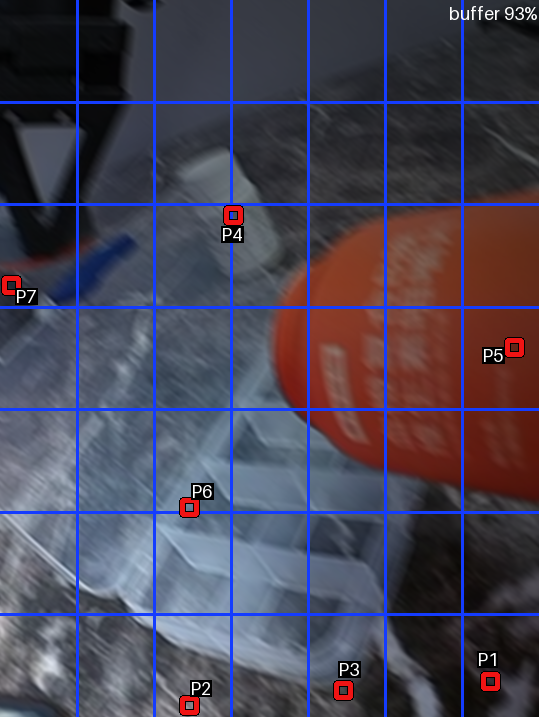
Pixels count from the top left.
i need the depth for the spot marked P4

~29 cm

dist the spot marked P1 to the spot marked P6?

~10 cm

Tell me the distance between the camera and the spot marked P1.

~12 cm

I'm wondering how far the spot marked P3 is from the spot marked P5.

~9 cm

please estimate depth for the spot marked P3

~13 cm

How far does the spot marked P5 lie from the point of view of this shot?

~7 cm

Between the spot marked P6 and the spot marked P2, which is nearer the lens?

The spot marked P2

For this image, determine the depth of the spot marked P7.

~48 cm

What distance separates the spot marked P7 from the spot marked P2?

~42 cm

